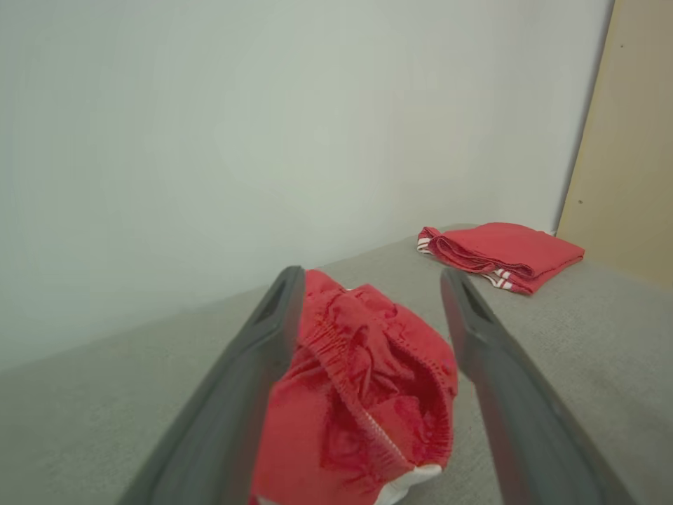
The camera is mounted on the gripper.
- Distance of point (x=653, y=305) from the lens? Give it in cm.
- I'd say 38.6 centimeters.
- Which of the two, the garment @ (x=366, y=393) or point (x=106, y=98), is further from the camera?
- Point (x=106, y=98) lies farther out.
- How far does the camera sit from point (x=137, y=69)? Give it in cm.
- 44.7 centimeters from the camera.
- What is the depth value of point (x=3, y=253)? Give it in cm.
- 42.5 centimeters or so.
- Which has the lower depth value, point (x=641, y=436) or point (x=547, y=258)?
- Point (x=641, y=436) sits closer.
